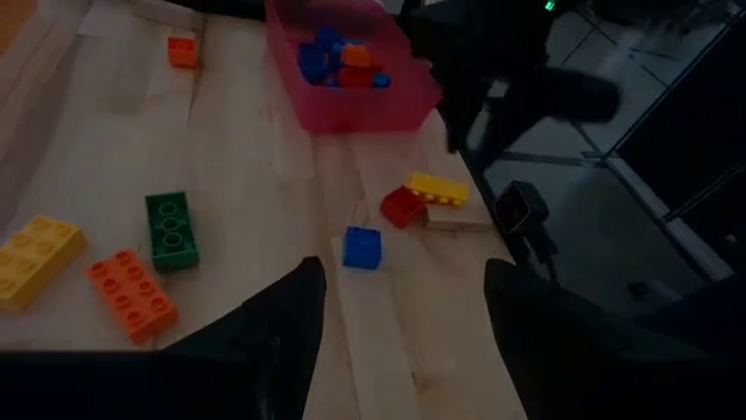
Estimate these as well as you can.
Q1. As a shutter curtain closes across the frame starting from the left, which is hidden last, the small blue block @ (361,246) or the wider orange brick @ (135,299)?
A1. the small blue block

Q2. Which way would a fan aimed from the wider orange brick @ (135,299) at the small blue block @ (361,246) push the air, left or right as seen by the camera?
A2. right

